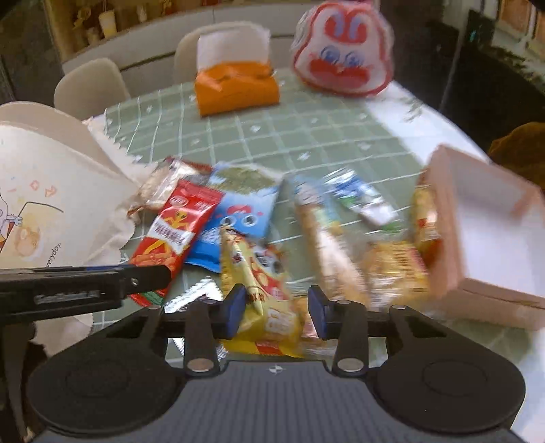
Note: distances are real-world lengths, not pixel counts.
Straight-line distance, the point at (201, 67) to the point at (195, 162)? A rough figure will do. 21 centimetres
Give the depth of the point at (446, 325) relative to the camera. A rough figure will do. 20 centimetres
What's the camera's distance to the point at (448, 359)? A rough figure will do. 5 centimetres
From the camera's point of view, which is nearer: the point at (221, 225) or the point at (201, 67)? The point at (221, 225)
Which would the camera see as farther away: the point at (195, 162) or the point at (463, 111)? The point at (463, 111)
